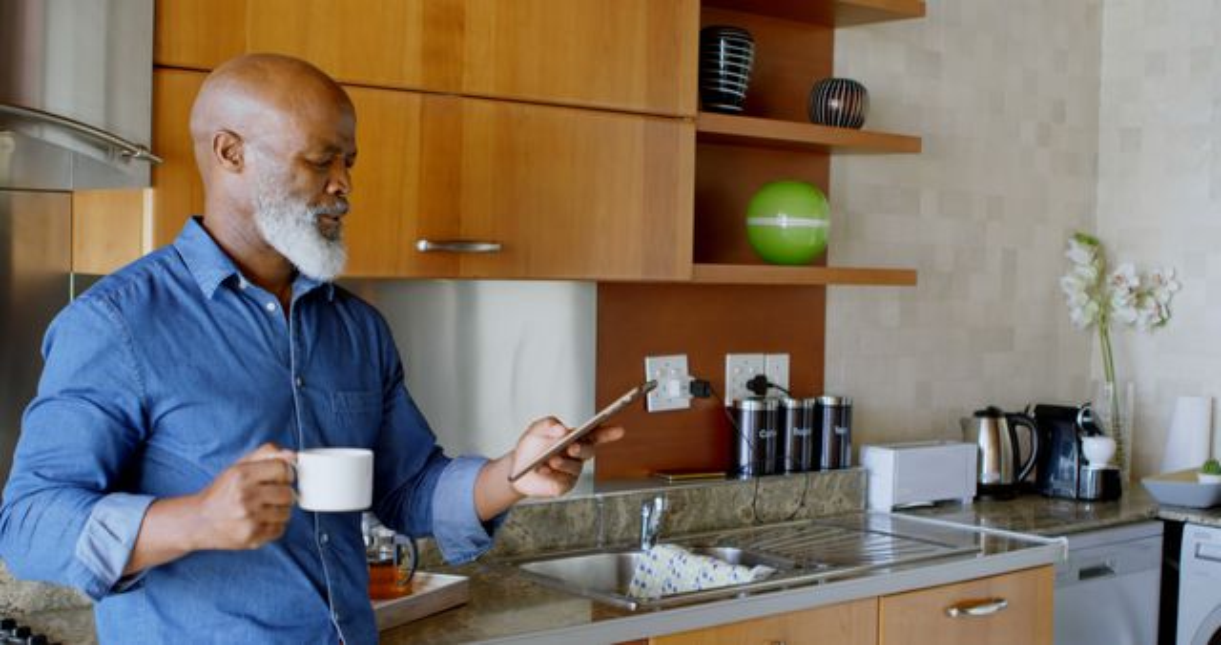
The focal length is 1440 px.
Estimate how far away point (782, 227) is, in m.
3.32
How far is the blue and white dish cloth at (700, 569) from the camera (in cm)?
292.8
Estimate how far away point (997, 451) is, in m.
3.87
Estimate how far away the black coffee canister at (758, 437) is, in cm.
346.1
